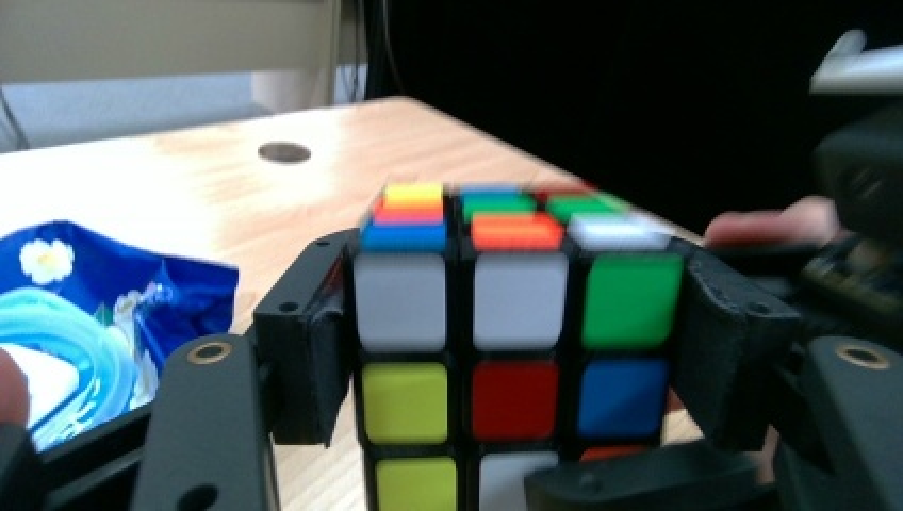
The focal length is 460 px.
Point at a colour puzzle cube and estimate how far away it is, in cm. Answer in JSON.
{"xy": [512, 282], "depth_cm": 9.1}
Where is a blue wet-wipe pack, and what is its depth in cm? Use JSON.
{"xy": [107, 303], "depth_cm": 21.7}
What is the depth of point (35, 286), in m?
0.21
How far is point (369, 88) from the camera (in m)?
1.51
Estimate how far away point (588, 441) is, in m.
0.10
